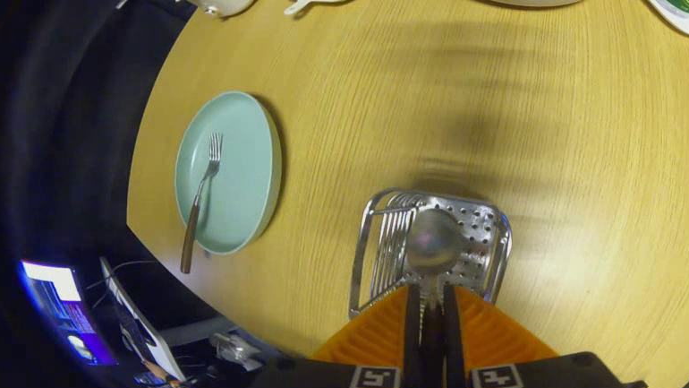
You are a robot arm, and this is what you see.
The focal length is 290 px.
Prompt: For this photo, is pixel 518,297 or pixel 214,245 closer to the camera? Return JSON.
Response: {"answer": "pixel 518,297"}

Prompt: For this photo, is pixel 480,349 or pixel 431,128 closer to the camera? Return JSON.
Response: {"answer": "pixel 480,349"}

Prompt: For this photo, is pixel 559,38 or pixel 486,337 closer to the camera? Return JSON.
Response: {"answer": "pixel 486,337"}

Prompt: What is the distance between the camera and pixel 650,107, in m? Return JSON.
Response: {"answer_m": 0.132}

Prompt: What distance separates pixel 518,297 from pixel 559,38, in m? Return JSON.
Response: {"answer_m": 0.269}

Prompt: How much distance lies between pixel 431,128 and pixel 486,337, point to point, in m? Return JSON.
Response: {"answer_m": 0.196}

